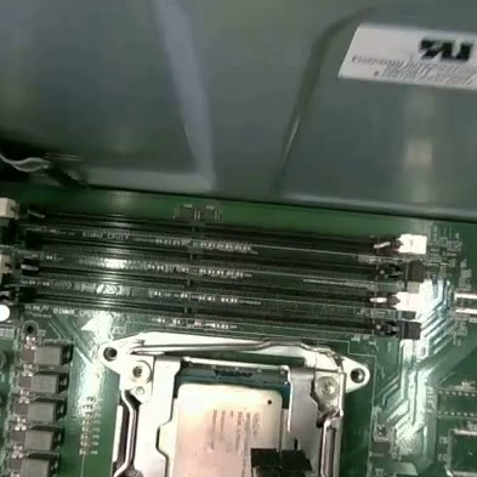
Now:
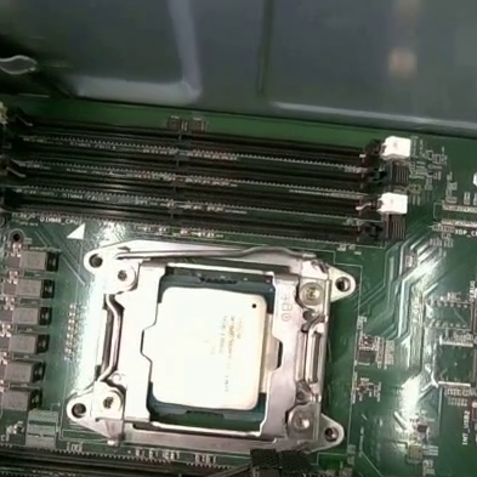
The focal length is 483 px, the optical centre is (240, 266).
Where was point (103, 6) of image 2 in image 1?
[119, 128]
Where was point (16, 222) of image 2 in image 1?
[29, 314]
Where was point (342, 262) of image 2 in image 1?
[357, 353]
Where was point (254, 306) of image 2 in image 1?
[269, 402]
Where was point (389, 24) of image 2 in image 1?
[410, 154]
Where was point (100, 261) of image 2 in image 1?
[114, 354]
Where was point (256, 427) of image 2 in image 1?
out of view
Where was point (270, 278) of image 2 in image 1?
[285, 372]
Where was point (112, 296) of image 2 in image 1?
[127, 392]
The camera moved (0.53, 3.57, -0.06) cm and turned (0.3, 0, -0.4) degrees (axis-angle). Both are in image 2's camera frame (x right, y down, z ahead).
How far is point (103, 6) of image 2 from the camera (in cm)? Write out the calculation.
In image 1: (119, 128)
Lens distortion: small
Without the rotation = (119, 128) rotated by (-0.3, 0, 0.4) degrees = (120, 130)
Parallax in y = 130 - 6 = 124 px
Pixels from centre = 130 - 266 = -136 px
Depth = (focal length * move down - pixels from centre * move ahead) / parallax = (483 * 3.57 - (-136) * (-0.06)) / 124 = (1724.31 - 8.16) / 124 = 1716.15 / 124 = 13.8 cm
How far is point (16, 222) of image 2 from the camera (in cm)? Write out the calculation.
In image 1: (29, 314)
Lens distortion: small
Without the rotation = (29, 314) rotated by (-0.3, 0, 0.4) degrees = (29, 315)
Parallax in y = 315 - 222 = 93 px
Pixels from centre = 315 - 266 = 49 px
Depth = (focal length * move down - pixels from centre * move ahead) / parallax = (483 * 3.57 - 49 * (-0.06)) / 93 = (1724.31 - (-2.94)) / 93 = 1727.25 / 93 = 18.6 cm
